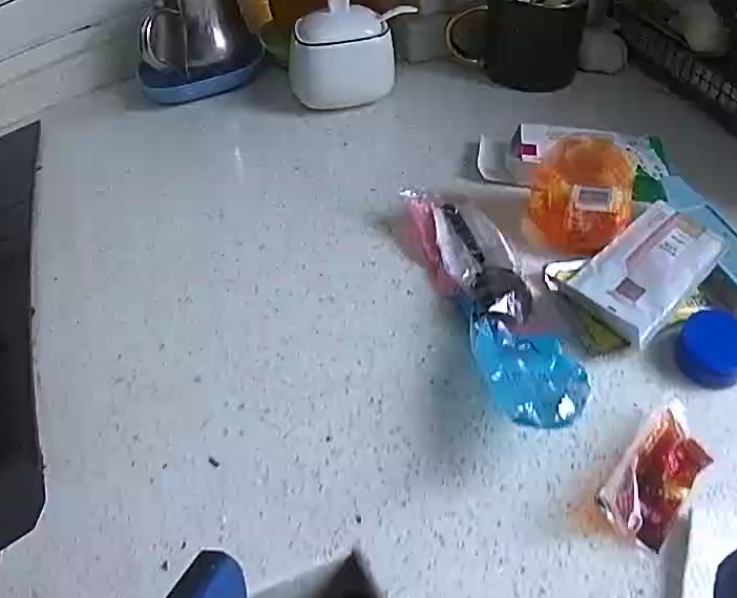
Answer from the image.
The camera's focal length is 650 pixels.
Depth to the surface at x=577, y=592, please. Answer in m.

The camera is 0.22m from the surface at x=577, y=592.

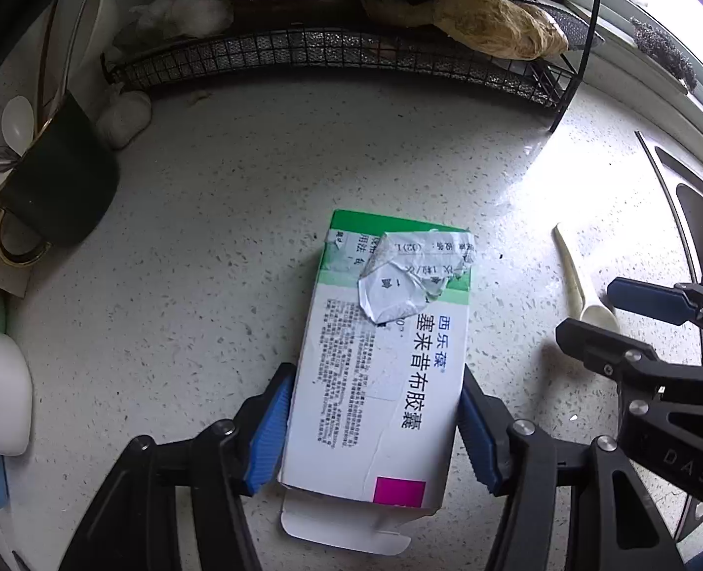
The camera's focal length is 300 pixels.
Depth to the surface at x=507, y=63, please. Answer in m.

The camera is 0.13m from the surface at x=507, y=63.

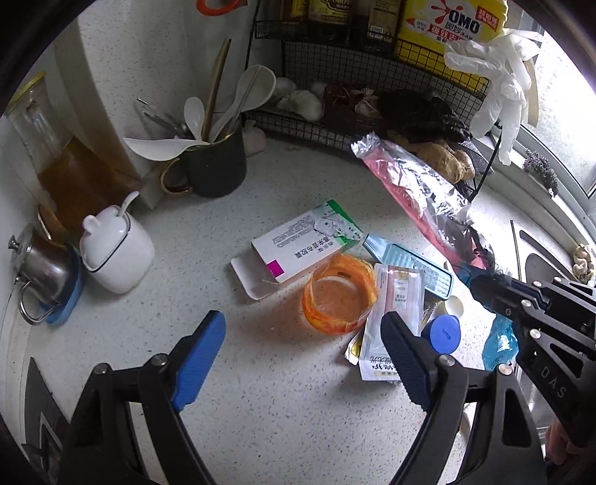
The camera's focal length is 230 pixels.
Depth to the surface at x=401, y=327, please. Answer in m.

The camera is 0.09m from the surface at x=401, y=327.

